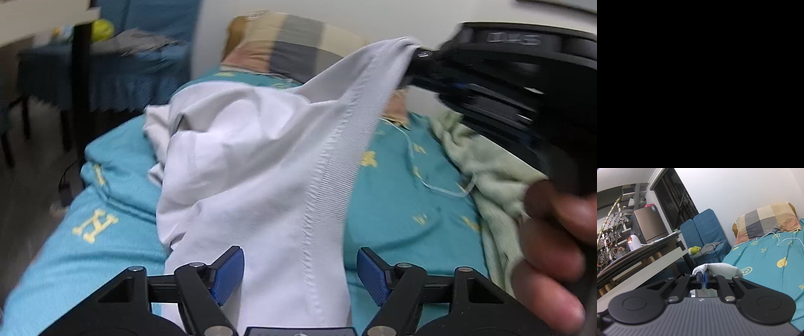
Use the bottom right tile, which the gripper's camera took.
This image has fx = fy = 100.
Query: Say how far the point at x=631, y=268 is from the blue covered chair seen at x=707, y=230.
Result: 111.7 centimeters
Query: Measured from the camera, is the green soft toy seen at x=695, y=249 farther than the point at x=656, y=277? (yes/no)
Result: yes
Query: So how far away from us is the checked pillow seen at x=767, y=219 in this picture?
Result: 72.3 centimeters
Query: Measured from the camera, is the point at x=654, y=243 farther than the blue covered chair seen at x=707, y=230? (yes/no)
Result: no
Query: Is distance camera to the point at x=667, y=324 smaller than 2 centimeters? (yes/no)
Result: no
